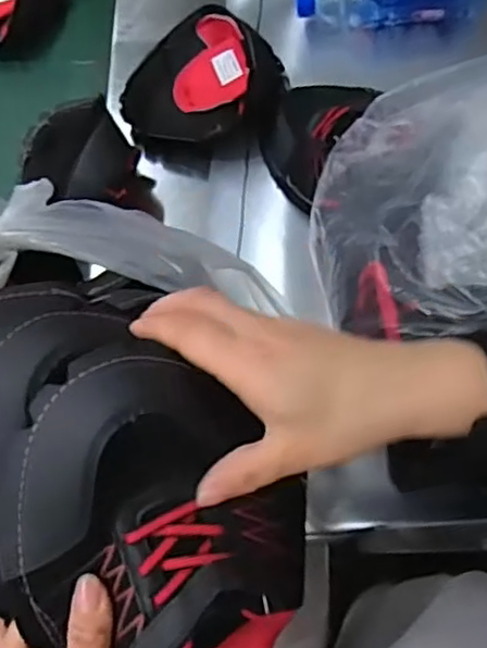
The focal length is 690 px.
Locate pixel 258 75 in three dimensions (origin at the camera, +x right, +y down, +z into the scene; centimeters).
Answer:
(1.6, -27.3, 75.5)

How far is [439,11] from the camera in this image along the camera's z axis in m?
0.779

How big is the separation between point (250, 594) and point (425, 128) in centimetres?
41.8

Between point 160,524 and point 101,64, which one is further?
point 101,64

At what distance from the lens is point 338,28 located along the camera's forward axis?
2.664ft

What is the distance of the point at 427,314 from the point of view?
0.481m

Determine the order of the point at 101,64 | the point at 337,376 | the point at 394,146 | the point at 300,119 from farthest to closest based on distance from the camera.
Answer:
the point at 101,64, the point at 300,119, the point at 394,146, the point at 337,376

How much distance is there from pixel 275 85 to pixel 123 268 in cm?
37.9

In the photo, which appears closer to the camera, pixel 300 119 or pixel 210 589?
pixel 210 589

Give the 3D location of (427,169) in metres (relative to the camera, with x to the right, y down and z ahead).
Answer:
(0.138, -0.116, 0.515)

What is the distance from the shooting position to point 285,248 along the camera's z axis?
74.8cm

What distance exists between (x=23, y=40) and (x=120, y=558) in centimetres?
75.6

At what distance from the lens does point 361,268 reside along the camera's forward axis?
0.541 metres

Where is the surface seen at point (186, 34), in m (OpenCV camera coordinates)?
(-0.066, -0.334, 0.790)

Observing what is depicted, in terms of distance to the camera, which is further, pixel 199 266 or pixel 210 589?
pixel 199 266

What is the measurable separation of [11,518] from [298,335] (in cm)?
15.6

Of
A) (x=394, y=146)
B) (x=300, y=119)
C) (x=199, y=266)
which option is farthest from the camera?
(x=300, y=119)

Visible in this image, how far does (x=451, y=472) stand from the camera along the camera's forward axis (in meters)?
0.586

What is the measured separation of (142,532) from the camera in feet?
1.060

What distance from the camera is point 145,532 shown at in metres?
0.323

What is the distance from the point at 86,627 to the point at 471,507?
1.217 feet

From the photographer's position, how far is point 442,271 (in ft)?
1.591

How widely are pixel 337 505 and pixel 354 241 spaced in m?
0.236
